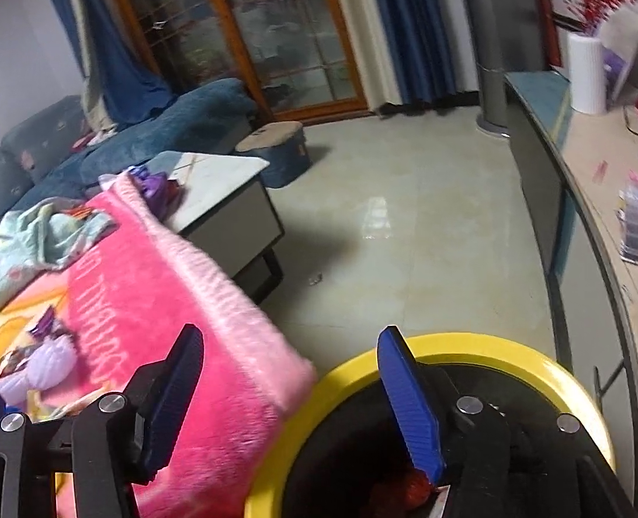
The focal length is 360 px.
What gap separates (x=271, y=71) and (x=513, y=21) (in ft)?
5.60

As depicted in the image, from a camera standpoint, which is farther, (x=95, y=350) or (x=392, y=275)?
(x=392, y=275)

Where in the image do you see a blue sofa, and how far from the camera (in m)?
(176, 124), 1.710 m

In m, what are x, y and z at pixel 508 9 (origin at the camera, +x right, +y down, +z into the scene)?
(0.862, -1.071, 1.127)

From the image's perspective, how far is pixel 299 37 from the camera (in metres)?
2.08

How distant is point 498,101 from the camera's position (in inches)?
56.81

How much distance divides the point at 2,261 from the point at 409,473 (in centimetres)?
77.9

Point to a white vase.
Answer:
(585, 73)

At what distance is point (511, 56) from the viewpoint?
127.0cm

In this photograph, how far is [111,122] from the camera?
2124 mm

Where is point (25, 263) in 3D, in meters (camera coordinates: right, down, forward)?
(-0.544, 0.015, 0.506)

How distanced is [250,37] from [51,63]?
209.0cm

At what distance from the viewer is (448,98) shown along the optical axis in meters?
1.88

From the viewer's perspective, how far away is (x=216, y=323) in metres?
0.31

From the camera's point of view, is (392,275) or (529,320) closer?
(529,320)

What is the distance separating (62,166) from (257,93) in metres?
1.56

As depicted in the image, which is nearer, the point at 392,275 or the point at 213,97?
the point at 392,275

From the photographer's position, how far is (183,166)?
1114 millimetres

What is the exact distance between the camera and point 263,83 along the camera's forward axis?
239.9cm

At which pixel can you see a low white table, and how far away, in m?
(229,206), 0.914 m
